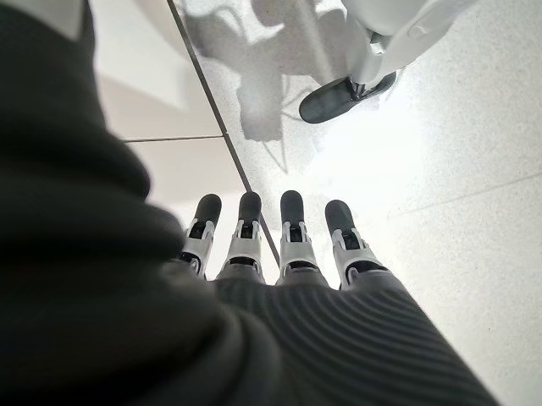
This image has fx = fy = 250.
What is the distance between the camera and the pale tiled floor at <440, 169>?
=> About 47.3cm.
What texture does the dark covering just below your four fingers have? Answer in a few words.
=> Fine parallel ridges
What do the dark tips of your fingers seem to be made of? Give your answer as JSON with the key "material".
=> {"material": "rubber"}
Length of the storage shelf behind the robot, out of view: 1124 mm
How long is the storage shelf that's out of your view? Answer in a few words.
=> 1124 mm
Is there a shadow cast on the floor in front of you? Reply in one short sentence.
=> Yes, a shadow falls on the floor.
